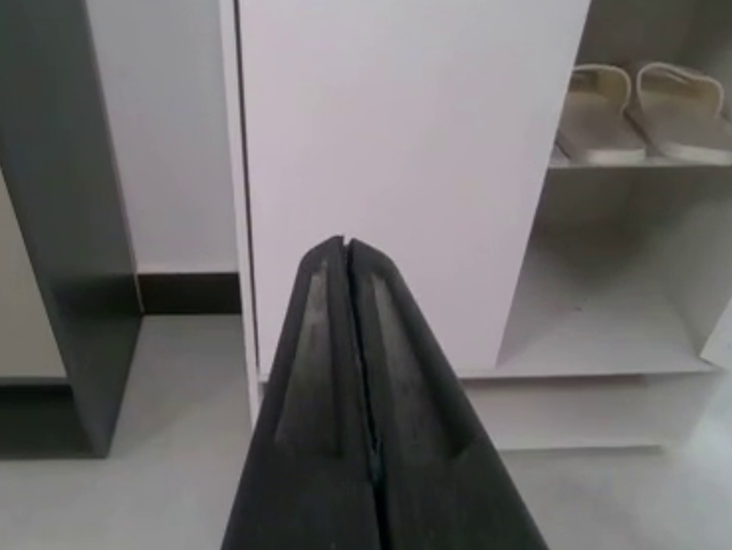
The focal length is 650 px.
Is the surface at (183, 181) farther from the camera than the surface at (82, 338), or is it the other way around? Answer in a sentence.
The surface at (183, 181) lies farther out.

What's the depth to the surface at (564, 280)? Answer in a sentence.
That's 31.3 inches.

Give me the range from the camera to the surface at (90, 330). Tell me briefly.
Looks like 26.6 inches.

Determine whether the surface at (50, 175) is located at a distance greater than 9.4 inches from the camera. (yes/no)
Yes

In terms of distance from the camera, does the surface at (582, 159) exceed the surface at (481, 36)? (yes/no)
Yes

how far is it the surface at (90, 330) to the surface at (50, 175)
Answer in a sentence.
That's roughly 7.3 inches.

